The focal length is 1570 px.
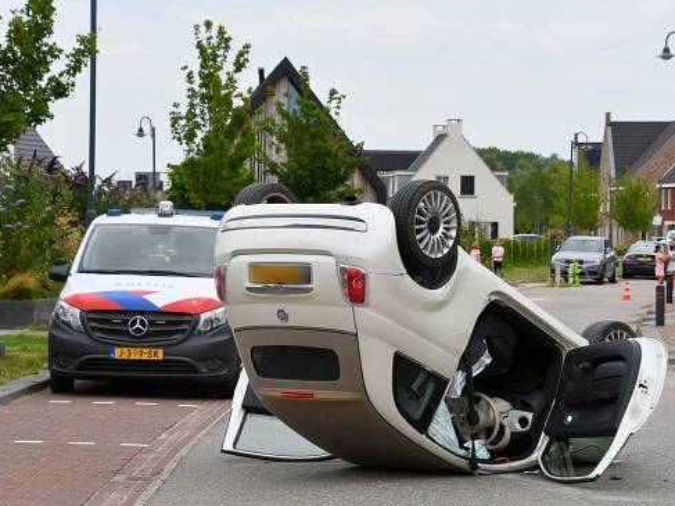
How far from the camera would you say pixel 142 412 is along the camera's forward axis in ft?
47.0

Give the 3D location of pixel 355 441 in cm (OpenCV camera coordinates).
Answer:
(11, 114, 947)

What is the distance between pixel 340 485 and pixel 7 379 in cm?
756

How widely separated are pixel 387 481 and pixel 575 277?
4413 cm

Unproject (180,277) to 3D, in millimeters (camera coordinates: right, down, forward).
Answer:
(-1614, 257, 16258)

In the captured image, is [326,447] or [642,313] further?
[642,313]

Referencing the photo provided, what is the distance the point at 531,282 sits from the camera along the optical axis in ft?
185

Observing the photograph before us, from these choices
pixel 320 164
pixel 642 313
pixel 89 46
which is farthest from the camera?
pixel 320 164

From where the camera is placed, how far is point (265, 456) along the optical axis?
1037cm

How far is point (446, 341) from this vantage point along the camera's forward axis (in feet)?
30.3

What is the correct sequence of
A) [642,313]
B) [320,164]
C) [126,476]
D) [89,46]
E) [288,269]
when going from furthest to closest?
[320,164], [642,313], [89,46], [126,476], [288,269]

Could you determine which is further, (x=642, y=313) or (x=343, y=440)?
(x=642, y=313)

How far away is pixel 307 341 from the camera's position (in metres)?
8.88

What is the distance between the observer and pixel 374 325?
8787 millimetres

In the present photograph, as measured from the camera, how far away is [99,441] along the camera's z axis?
477 inches

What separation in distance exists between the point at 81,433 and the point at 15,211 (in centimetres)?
1273

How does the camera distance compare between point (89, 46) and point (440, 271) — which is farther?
point (89, 46)

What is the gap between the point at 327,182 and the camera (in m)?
42.4

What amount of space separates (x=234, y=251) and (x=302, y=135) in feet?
110

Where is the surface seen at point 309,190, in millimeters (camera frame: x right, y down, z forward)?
(-741, -1668, 42071)

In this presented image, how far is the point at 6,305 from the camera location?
2518cm

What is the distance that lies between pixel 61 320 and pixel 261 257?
23.6ft

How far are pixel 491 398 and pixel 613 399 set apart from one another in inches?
30.9
